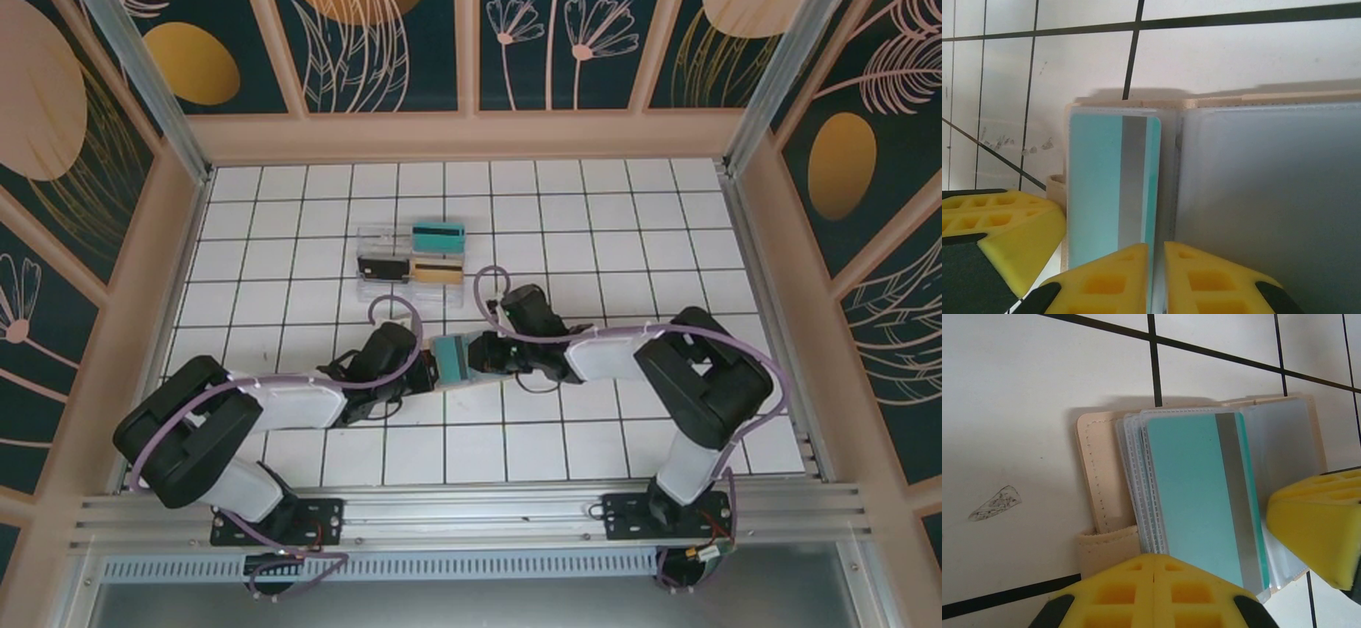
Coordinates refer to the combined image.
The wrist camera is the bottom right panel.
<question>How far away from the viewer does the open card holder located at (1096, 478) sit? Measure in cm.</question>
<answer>Approximately 9.8 centimetres.</answer>
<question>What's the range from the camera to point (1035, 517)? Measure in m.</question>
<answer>Approximately 0.088 metres.</answer>
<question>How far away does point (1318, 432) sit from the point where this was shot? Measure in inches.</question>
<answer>Approximately 7.1 inches.</answer>
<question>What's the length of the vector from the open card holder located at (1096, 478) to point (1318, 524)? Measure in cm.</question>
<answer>Approximately 8.7 centimetres.</answer>
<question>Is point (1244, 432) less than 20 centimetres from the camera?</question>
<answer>Yes.</answer>
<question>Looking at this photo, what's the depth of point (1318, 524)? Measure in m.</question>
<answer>Approximately 0.099 metres.</answer>
